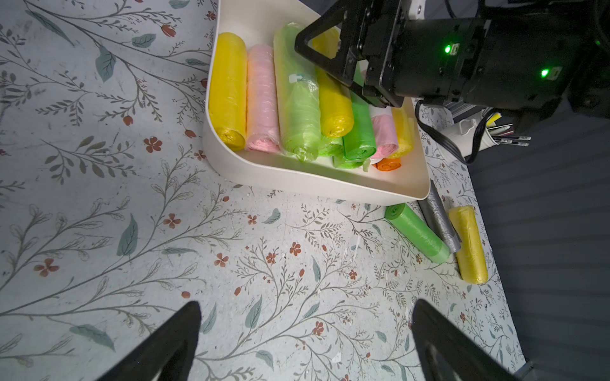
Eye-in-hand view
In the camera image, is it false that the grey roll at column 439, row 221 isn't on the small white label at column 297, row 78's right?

yes

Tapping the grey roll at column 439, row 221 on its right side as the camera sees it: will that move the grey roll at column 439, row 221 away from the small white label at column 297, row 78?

no

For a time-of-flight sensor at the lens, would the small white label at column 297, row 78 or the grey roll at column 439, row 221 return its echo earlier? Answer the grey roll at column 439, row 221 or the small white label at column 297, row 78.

the small white label

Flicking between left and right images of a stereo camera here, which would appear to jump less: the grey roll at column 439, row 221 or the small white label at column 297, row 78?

the grey roll

